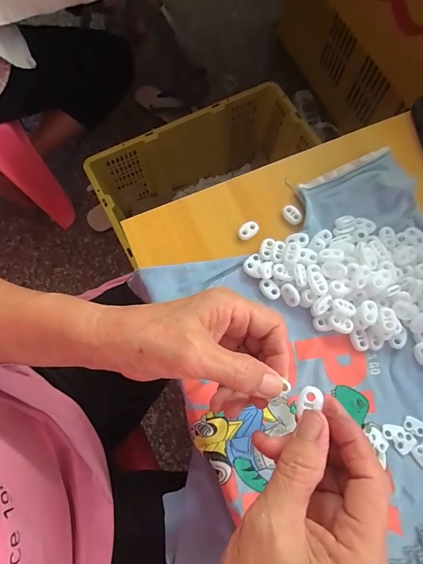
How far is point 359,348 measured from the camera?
0.306m

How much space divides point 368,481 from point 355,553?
32mm

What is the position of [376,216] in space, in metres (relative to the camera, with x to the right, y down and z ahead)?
(0.171, -0.068, 0.347)

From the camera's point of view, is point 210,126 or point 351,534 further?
point 210,126

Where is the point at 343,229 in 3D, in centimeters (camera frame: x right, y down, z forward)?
(13.2, -5.2, 33.5)

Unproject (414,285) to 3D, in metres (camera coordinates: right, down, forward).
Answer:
(0.186, 0.004, 0.306)

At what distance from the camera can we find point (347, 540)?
16.0cm

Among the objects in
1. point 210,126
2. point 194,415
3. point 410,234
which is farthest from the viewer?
point 210,126

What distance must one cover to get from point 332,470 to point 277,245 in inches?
7.63

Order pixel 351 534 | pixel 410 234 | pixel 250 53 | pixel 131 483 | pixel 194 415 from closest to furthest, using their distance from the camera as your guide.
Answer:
1. pixel 351 534
2. pixel 194 415
3. pixel 410 234
4. pixel 131 483
5. pixel 250 53

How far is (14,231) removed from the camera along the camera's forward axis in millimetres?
912

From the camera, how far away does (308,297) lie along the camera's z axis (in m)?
0.313

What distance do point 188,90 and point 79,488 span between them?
1147 millimetres

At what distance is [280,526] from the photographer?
165 millimetres

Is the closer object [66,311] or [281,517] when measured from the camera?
[281,517]

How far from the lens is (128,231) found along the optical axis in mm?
351

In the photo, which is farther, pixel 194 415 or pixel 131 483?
pixel 131 483

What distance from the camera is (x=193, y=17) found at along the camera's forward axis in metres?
1.213

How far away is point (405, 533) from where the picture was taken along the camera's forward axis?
0.878 feet

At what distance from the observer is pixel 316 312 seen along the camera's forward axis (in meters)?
0.307

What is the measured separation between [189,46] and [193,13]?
157mm

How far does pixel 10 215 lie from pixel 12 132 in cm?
26.5

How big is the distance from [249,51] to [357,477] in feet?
4.551
